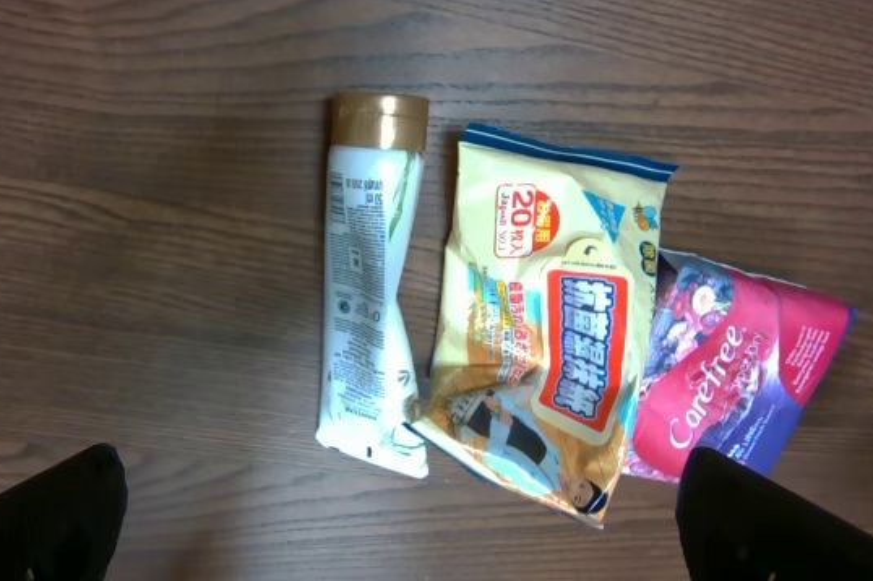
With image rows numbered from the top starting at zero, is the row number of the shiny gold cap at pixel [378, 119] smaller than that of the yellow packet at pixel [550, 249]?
Yes.

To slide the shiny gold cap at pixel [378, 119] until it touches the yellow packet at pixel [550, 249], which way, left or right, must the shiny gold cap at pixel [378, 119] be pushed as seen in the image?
Right.

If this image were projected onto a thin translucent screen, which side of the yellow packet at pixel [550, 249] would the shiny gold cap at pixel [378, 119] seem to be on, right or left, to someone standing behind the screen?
Right.

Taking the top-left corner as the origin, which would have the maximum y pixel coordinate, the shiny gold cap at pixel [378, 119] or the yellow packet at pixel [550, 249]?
The yellow packet.

